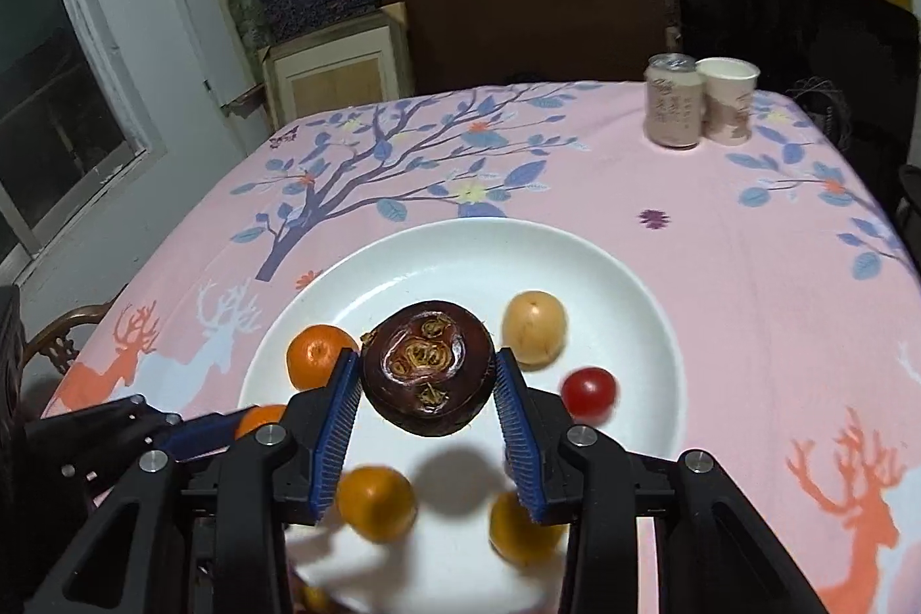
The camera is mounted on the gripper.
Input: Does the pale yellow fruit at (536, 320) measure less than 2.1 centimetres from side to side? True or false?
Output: false
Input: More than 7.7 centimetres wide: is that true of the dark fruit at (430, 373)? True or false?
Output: false
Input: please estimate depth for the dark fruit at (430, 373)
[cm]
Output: 11.2 centimetres
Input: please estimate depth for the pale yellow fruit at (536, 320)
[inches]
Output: 8.4 inches
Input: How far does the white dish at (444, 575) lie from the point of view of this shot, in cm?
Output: 15.0 centimetres
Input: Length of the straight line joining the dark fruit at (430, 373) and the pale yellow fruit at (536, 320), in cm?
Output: 11.7 centimetres
